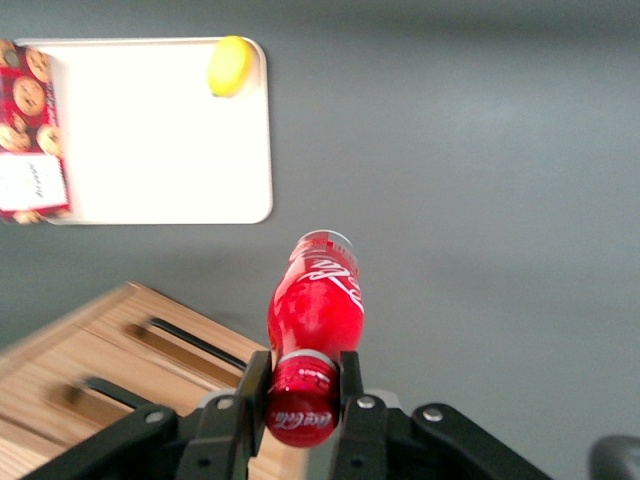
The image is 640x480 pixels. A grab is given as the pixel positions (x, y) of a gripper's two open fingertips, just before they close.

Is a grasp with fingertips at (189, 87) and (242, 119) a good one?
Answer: No

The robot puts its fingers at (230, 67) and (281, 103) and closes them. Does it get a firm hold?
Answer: No

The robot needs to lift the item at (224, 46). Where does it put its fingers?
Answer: [[204, 57], [260, 77]]

